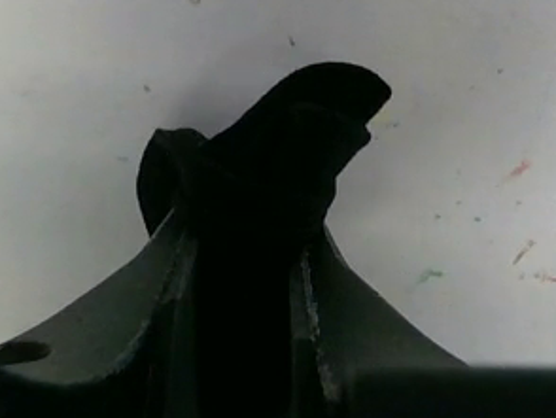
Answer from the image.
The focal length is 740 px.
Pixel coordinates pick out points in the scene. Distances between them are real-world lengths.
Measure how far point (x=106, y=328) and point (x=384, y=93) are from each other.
11 centimetres
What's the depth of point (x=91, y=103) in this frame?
16 centimetres
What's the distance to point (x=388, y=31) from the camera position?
18 centimetres
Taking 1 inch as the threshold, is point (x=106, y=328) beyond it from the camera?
Yes
